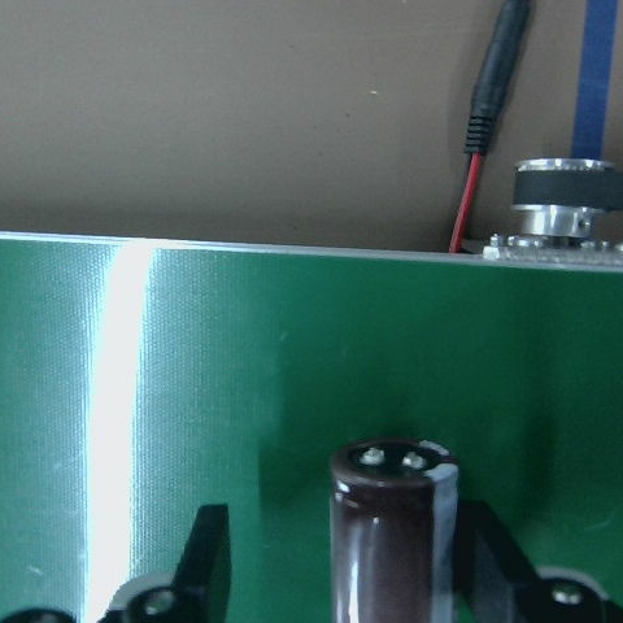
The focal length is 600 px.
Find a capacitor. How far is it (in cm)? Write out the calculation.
Pixel: (395, 486)
Opposite edges: (331, 530), (453, 530)
Span in pixels = 453 − 331 = 122 px
Physical span ≈ 2.8 cm
Distance = focal length × physical span / span in pixels = 600 × 2.8 / 122 = 13.8 cm
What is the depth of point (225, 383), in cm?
16.3
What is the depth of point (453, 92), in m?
0.205
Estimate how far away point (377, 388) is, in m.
0.157
